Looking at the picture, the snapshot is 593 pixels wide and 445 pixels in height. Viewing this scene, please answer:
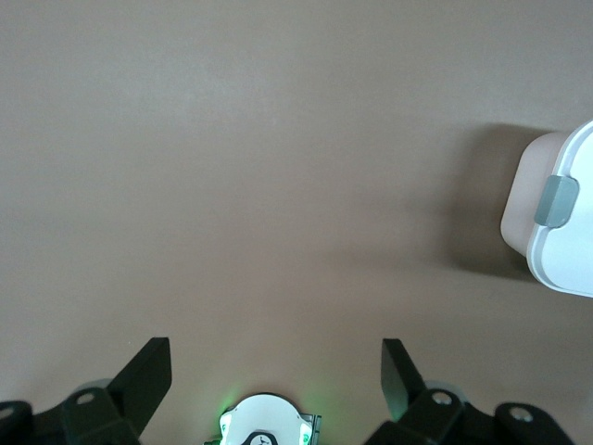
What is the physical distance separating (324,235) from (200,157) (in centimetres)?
24.5

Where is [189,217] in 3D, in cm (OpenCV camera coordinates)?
(-19.0, -1.6, 61.9)

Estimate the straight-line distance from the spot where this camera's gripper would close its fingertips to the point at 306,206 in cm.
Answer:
45.2

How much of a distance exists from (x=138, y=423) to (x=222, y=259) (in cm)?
51.7

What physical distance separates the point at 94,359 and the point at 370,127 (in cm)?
67.4

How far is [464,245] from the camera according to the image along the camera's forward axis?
1.998 ft

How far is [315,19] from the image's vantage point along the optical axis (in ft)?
1.77

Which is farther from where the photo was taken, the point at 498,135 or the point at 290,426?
the point at 290,426

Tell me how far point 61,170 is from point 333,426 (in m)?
0.69

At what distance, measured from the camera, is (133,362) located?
0.421 ft

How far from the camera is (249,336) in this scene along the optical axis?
66.9 cm

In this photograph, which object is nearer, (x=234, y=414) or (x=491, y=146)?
(x=491, y=146)

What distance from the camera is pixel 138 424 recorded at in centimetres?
12.4

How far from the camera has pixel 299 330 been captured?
66.1 centimetres

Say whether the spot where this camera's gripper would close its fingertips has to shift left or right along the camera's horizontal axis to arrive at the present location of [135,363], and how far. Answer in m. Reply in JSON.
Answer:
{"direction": "left", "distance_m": 0.048}

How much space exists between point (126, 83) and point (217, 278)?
13.97 inches

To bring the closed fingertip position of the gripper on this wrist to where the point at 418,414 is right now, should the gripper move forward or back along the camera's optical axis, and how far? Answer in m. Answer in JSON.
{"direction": "back", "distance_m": 0.067}

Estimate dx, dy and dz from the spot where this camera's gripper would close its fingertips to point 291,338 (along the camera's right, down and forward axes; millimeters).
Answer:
(-4, 146, 502)

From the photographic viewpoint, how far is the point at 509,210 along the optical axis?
1.887ft

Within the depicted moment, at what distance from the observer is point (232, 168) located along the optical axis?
596 millimetres

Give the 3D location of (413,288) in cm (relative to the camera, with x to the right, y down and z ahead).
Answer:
(20.1, 11.0, 63.1)

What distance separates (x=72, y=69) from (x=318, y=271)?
0.52 meters

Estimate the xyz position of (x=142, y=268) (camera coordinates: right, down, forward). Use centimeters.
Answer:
(-28.4, 7.6, 64.7)

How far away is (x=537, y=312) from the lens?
632 millimetres
